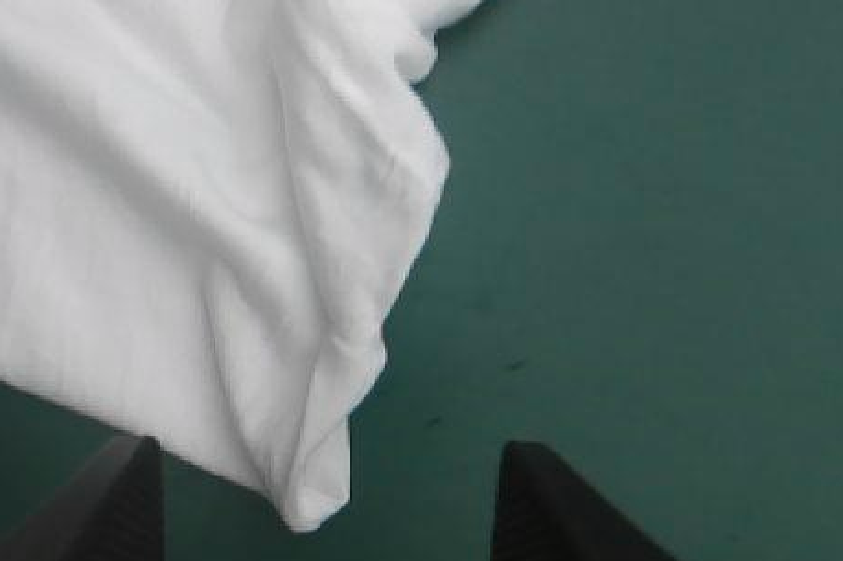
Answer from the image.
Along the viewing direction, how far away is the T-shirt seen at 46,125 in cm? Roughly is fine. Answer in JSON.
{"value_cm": 29}
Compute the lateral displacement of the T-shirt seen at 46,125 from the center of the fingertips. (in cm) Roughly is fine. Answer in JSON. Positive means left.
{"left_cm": 9}
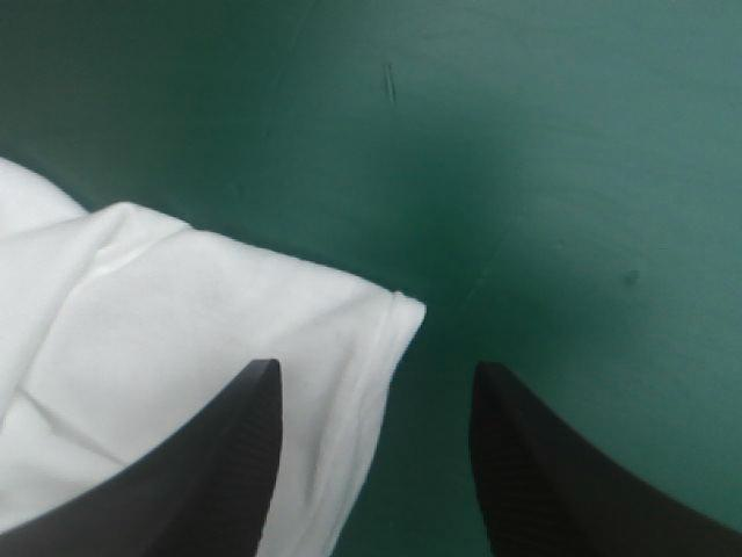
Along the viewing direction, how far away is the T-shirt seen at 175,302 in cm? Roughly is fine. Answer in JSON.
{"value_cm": 14}
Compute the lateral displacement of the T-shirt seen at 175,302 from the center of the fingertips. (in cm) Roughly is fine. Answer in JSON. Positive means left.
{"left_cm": 5}
